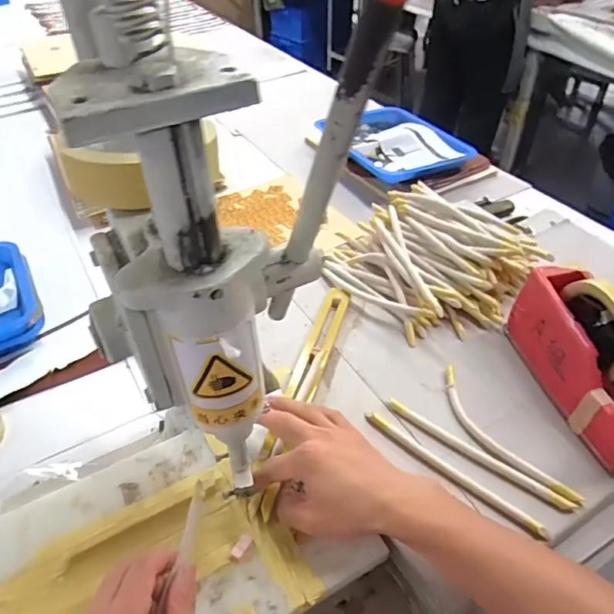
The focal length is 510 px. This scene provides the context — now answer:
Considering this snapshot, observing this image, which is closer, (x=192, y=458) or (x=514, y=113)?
(x=192, y=458)

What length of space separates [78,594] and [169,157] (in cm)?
36.8

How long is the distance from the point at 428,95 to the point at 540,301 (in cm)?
169.1

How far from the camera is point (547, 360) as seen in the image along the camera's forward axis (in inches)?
20.70

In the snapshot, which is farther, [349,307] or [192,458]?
[349,307]

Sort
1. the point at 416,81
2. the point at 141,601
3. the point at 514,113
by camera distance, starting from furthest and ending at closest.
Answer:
the point at 416,81, the point at 514,113, the point at 141,601

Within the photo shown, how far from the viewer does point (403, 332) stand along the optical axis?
1.988ft

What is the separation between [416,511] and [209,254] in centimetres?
25.4

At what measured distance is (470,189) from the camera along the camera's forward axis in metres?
0.947

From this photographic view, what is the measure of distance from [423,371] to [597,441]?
0.583 feet

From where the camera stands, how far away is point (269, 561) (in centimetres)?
42.3

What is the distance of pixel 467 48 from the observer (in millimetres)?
1767

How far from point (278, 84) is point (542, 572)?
1205 millimetres

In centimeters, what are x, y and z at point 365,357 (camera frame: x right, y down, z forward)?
(6.7, 5.8, 58.5)

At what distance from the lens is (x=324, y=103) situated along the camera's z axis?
1194mm

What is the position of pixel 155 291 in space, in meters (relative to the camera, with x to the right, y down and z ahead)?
(-0.079, -0.008, 0.267)

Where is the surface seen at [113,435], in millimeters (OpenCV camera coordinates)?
(-222, 147, 584)

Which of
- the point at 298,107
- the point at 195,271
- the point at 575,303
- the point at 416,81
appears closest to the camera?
the point at 195,271

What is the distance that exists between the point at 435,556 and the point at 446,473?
9.7 centimetres

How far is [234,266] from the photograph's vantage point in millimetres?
280

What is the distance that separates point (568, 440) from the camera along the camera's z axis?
496 mm

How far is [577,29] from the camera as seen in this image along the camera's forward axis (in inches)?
65.96

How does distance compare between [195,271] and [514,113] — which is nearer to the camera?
[195,271]
